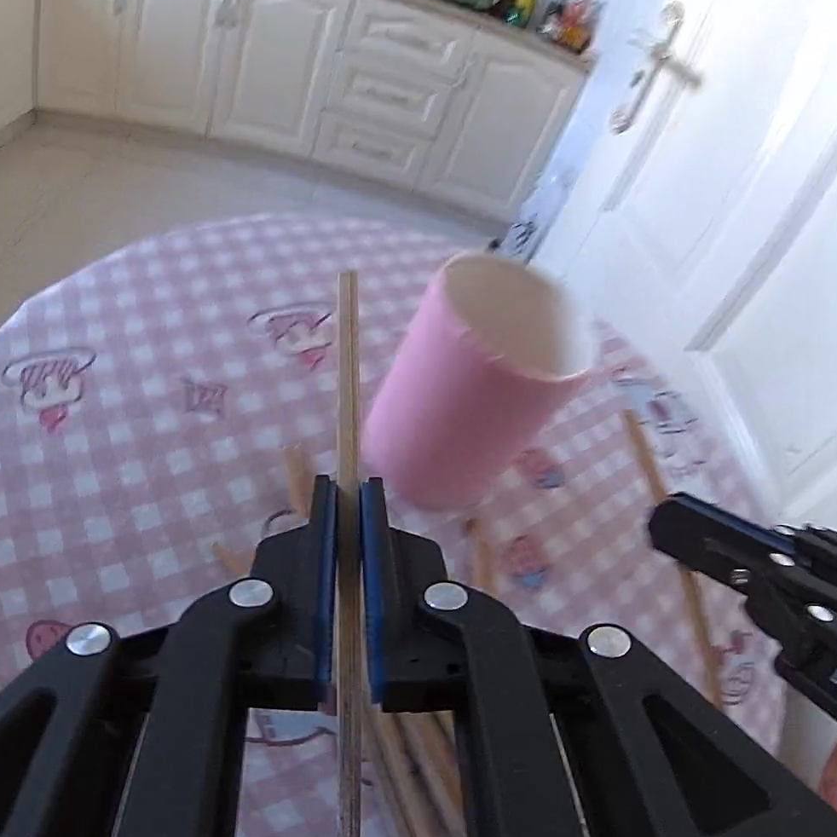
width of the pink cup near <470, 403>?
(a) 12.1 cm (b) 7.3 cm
(b) 7.3 cm
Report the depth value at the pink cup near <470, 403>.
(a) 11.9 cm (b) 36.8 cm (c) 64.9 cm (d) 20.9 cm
(d) 20.9 cm
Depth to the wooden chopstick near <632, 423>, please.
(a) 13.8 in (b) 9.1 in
(a) 13.8 in
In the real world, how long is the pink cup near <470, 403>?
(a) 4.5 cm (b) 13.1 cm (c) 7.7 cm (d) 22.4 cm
(b) 13.1 cm
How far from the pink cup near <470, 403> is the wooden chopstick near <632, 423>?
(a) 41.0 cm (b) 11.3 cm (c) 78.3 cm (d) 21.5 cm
(d) 21.5 cm
